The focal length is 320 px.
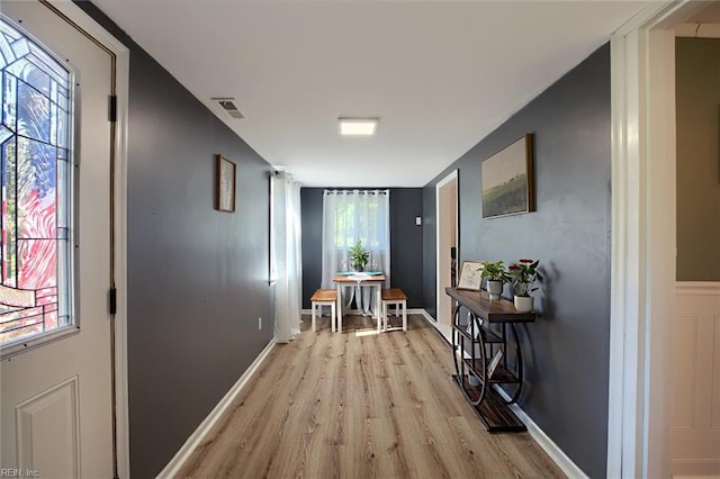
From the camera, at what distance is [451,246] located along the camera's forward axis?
15.6ft

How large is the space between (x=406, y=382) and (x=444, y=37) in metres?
2.70

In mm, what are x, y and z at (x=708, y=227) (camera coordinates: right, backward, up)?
(1721, -1579, 58)

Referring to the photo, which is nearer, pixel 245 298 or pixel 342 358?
pixel 245 298

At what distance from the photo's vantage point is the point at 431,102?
2.11 m

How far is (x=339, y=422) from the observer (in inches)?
90.6

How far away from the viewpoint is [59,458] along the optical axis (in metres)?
1.10

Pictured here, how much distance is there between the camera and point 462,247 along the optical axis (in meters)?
3.52

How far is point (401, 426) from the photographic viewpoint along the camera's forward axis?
2.25m

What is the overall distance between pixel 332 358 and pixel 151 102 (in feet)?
9.58

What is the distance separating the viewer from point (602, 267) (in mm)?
1515

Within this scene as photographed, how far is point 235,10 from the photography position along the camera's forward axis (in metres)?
1.26

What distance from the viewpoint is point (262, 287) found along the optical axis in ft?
11.6

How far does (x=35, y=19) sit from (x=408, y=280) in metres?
5.28

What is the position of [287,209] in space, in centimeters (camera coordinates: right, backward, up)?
(-94, -416, 39)

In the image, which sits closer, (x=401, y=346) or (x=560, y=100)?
(x=560, y=100)

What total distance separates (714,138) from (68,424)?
3077mm

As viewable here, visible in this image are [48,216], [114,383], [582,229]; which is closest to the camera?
[48,216]

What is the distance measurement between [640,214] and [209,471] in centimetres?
250

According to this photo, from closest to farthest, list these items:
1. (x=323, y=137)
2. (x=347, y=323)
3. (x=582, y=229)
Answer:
(x=582, y=229) → (x=323, y=137) → (x=347, y=323)

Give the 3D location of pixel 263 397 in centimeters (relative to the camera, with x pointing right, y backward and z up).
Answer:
(-80, -267, -132)

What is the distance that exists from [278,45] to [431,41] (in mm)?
702

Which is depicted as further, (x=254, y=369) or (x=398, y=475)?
(x=254, y=369)
